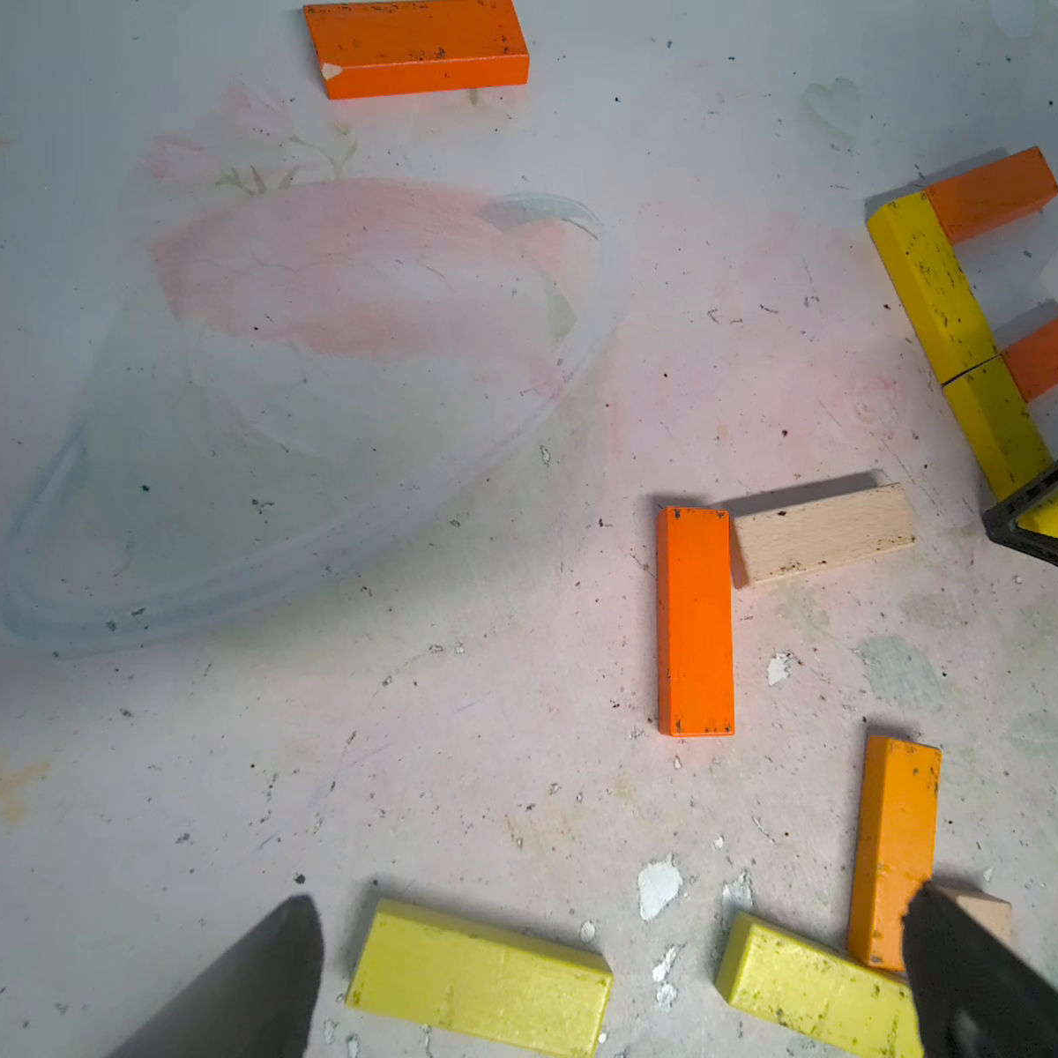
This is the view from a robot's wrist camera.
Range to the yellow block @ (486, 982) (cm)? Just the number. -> 20.8
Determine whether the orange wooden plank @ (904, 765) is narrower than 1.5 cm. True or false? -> false
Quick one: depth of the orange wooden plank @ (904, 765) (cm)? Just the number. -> 25.6
